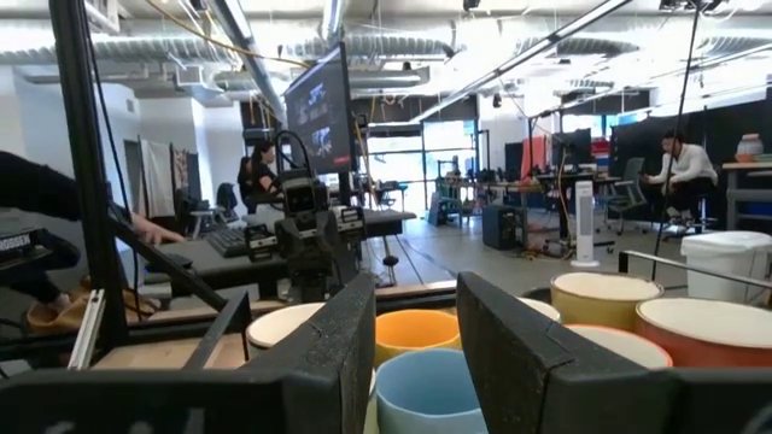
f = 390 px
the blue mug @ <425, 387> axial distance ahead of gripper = 14.0 centimeters.
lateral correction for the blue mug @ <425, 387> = Right.
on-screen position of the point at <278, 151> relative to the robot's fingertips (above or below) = Above.
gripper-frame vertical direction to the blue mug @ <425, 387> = Down.
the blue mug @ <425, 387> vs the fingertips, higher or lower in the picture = Lower.
